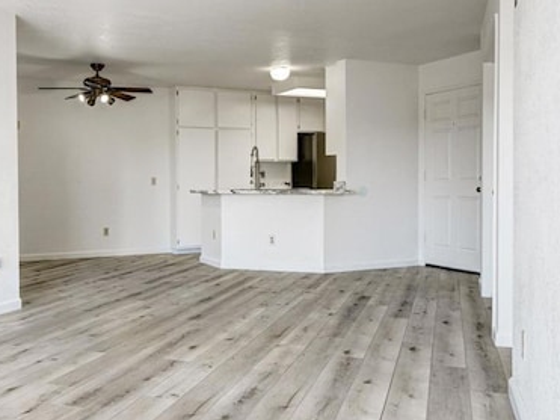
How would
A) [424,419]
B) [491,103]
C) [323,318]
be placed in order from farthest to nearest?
1. [491,103]
2. [323,318]
3. [424,419]

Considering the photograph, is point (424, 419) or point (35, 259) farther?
point (35, 259)

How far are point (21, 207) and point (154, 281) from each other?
286 centimetres

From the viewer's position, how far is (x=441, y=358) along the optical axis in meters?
3.39

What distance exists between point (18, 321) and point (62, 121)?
443 cm

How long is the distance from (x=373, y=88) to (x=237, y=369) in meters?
4.59

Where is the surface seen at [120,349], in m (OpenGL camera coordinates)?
(-0.95, -0.83, -3.50)

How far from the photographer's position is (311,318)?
4.41m

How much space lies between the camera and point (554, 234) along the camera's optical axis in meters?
1.70

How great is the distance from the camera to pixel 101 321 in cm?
425

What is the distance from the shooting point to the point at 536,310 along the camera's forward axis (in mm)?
2027

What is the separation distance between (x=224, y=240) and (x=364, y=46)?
105 inches

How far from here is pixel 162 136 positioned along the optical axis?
341 inches

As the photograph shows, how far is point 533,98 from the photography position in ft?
7.18

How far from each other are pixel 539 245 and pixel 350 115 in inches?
196

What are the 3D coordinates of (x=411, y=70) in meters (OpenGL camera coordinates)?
(1.50, 1.60, -7.22)

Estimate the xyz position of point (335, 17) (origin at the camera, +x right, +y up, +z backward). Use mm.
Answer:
(448, 1572, -5104)

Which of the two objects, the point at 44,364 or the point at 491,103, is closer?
the point at 44,364

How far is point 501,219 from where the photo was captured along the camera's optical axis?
363 cm

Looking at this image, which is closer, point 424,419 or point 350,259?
point 424,419

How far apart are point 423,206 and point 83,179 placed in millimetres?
4487

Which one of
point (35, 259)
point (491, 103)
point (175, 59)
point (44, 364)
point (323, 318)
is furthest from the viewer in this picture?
point (35, 259)

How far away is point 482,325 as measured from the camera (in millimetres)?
4211
